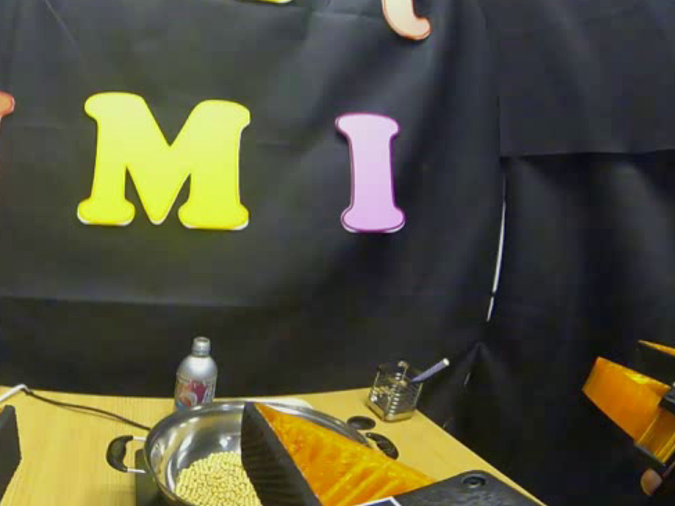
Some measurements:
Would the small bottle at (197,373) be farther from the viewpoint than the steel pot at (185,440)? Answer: yes
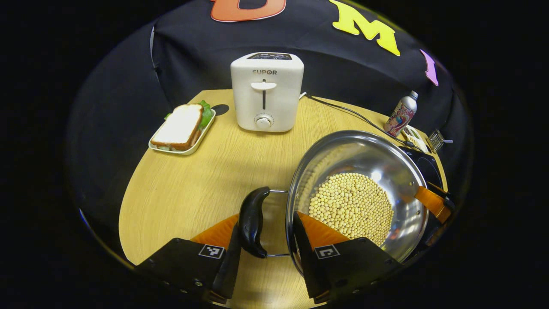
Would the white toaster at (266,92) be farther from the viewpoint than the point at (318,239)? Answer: yes
